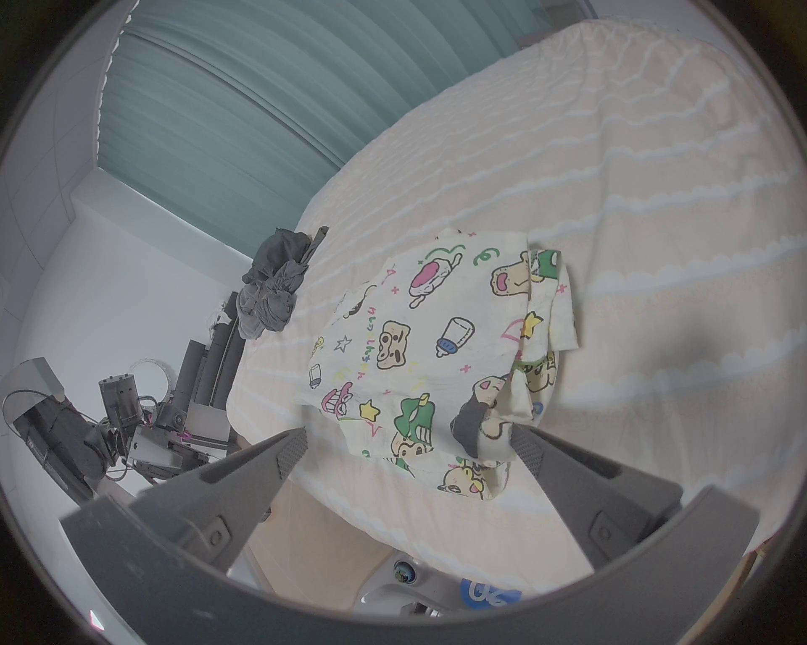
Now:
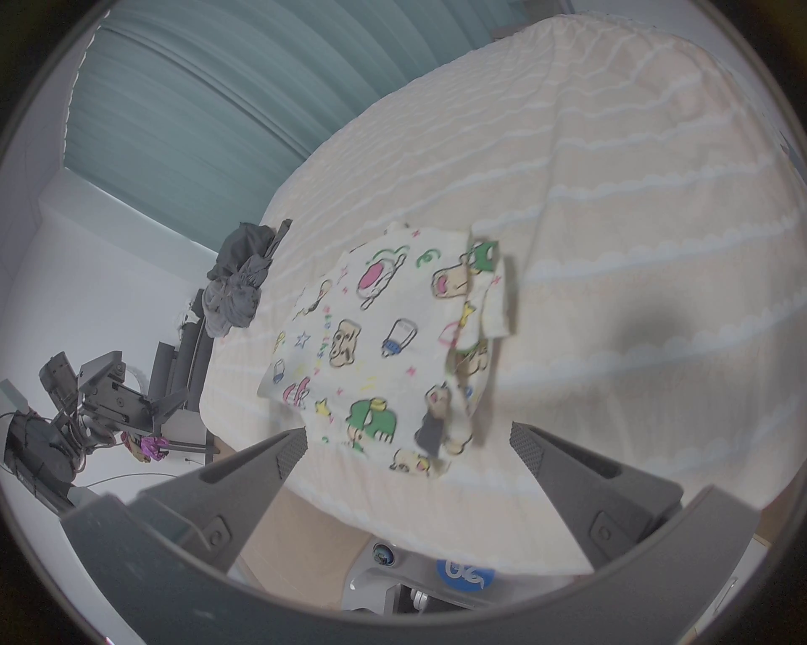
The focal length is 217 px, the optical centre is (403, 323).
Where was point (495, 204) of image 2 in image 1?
[550, 212]
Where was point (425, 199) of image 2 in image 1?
[474, 207]
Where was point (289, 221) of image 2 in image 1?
[325, 228]
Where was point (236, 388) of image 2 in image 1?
[266, 391]
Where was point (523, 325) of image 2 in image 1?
[588, 340]
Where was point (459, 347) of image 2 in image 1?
[526, 358]
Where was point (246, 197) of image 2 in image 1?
[281, 206]
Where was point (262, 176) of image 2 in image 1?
[297, 185]
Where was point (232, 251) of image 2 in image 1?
[268, 256]
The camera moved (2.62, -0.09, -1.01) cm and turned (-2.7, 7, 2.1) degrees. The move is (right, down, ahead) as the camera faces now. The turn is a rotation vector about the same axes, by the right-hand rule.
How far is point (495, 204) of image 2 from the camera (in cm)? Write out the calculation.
In image 1: (550, 212)
Lens distortion: too large to triangulate
Depth by eye ≈ 20.9 cm
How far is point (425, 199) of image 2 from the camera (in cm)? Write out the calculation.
In image 1: (474, 207)
Lens distortion: too large to triangulate
Depth by eye ≈ 27.5 cm
